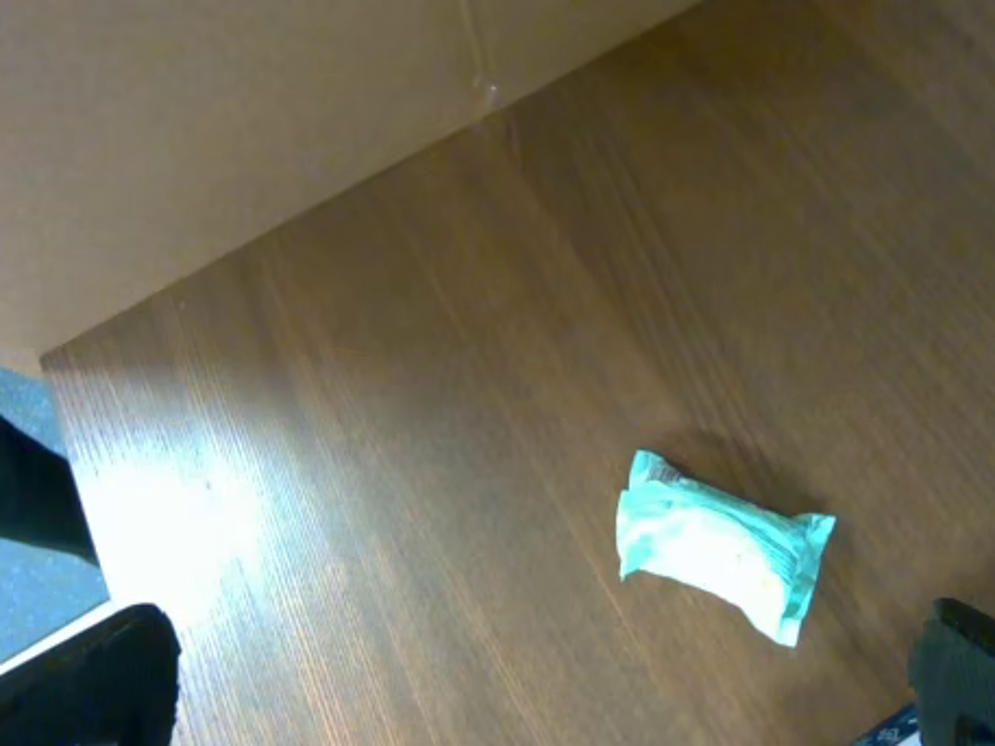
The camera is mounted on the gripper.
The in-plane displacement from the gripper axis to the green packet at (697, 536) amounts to 69 mm to the right and 169 mm down.
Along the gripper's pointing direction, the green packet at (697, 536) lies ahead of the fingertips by 244 mm.
